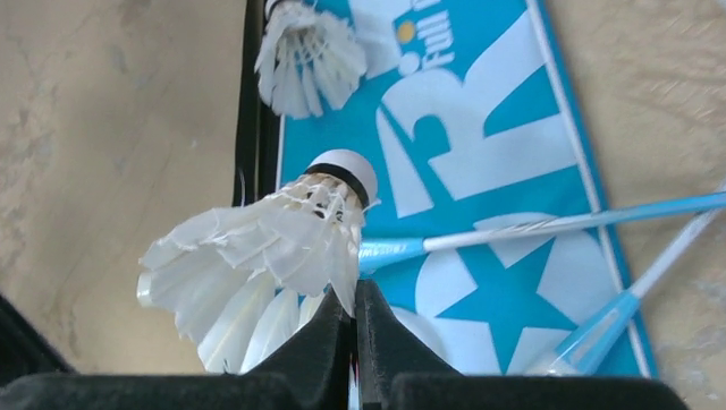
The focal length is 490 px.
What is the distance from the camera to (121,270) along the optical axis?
403 millimetres

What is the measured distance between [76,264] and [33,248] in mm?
67

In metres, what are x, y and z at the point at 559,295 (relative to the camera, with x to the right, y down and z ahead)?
(0.099, 0.045, 0.246)

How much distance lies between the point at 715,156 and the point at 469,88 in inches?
4.81

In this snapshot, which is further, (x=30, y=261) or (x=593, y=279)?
(x=30, y=261)

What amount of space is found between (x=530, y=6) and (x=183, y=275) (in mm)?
219

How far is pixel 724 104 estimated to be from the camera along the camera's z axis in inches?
9.23

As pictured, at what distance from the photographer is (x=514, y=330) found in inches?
9.98

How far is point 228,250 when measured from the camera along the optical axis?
5.45 inches

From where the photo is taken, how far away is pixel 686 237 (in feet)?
0.717

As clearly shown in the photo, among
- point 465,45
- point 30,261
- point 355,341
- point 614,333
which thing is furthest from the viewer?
point 30,261

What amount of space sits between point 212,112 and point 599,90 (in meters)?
0.264

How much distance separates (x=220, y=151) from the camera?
368 mm

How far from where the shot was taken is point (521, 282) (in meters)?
0.254

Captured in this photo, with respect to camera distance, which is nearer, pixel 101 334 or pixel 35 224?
pixel 101 334

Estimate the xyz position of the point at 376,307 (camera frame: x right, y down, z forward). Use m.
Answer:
(0.003, 0.024, 0.114)

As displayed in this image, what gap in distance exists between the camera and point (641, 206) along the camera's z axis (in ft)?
0.732

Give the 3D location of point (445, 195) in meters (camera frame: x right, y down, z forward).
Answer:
(0.046, -0.005, 0.276)

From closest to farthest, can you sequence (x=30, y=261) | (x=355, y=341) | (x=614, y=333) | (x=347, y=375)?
1. (x=347, y=375)
2. (x=355, y=341)
3. (x=614, y=333)
4. (x=30, y=261)

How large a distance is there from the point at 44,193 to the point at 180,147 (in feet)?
0.576

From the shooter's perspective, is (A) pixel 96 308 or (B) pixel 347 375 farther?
(A) pixel 96 308

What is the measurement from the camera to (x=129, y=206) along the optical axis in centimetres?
40.6

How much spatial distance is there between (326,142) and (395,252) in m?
0.091
